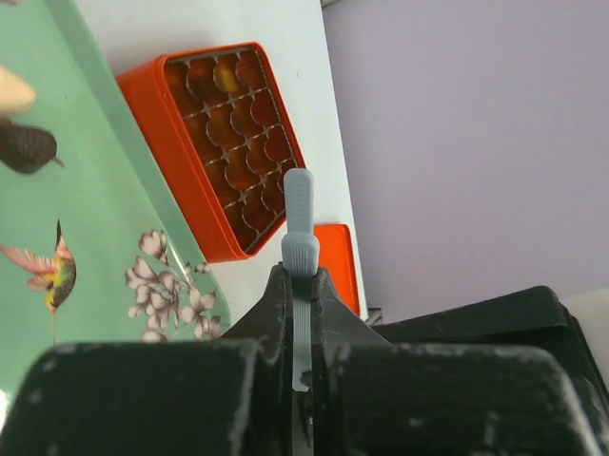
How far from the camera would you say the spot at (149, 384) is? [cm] The spot at (149, 384) sits about 3.2 cm away.
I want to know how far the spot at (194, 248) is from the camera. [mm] I'd say 335 mm.
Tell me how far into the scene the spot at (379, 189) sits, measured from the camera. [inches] Somewhere near 32.2 in.
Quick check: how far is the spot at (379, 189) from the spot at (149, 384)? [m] Around 0.811 m.
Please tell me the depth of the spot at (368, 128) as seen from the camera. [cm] Around 81.6 cm.
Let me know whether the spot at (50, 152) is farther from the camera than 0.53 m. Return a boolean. False
